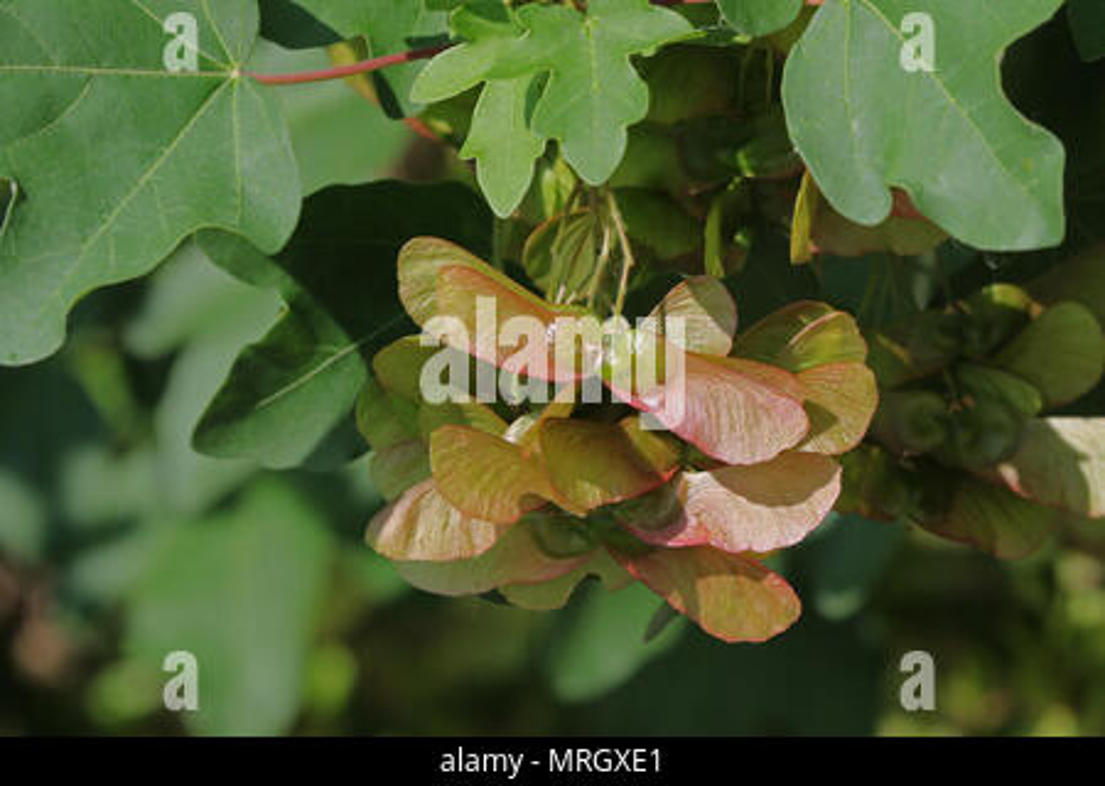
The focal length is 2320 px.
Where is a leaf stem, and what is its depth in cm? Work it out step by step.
Position in the image: (349, 67)
Edges: (246, 74), (448, 47)
Span in the image = √((448 − 246)² + (74 − 47)²) = 204 px
Real span ≈ 2.6 cm
Distance = focal length × real span ÷ span in the image = 2320 × 2.6 ÷ 204 = 29.6 cm
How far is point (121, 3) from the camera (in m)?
0.298
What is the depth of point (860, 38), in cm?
27.9
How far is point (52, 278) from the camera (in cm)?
28.9
